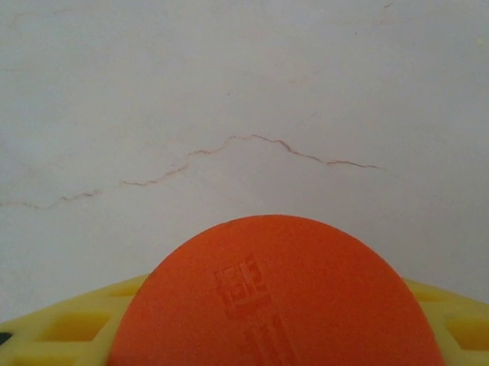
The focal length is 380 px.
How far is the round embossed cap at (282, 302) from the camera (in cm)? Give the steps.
Actual size ≈ 4.7 cm
Edge pixels: (132, 302), (416, 302)
Size in the image = 416 - 132 = 284 px
Distance = focal length * actual size / size in the image = 380 * 4.7 / 284 = 6.3 cm
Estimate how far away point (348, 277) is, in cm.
6.2
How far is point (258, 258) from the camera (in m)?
0.07
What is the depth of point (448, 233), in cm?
16.9
